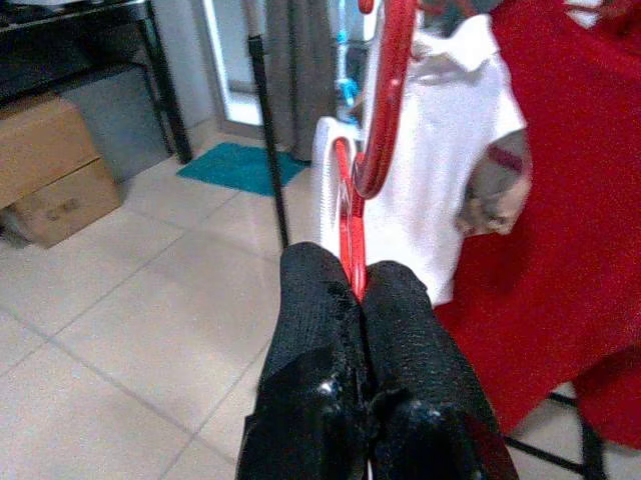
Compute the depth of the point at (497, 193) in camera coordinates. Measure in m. 0.442 m
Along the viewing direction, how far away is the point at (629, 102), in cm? 37.2 cm
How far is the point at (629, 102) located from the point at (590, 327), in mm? 261 mm
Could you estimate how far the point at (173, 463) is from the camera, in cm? 84.1 cm
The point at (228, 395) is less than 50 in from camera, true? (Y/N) Y
